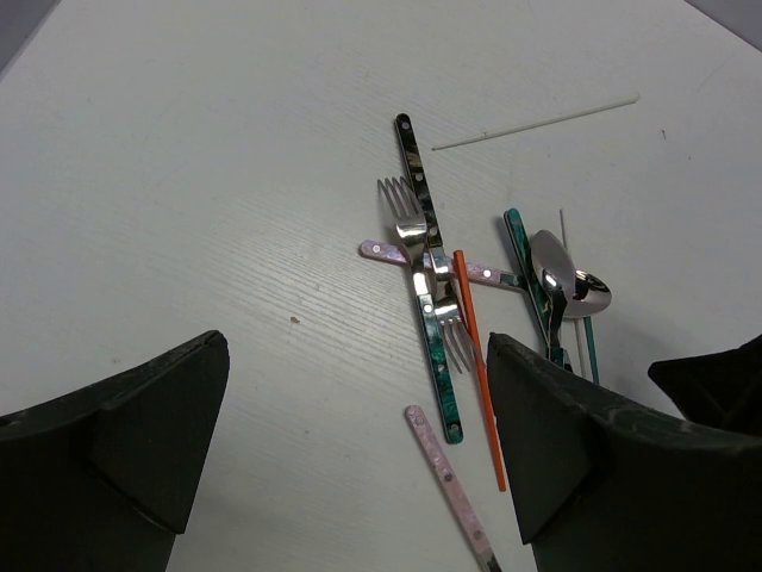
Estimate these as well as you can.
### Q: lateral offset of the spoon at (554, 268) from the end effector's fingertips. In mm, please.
right: 151 millimetres

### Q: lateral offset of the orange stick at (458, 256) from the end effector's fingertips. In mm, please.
right: 72 millimetres

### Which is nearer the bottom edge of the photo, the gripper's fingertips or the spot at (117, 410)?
the spot at (117, 410)

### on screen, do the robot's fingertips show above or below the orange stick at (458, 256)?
below

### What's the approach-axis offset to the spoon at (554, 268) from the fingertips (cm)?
17.1 centimetres

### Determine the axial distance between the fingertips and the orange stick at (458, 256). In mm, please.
169 millimetres

